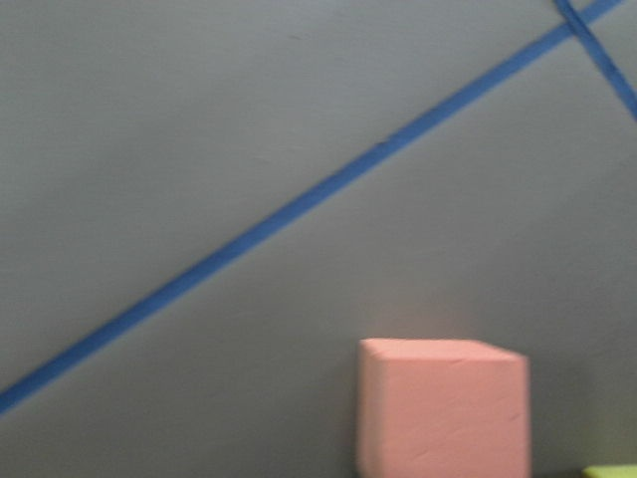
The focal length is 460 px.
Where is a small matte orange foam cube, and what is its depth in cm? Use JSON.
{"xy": [443, 403], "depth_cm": 19.0}
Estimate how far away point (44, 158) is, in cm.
24.6
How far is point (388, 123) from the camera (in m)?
0.258
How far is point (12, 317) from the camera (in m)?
0.237
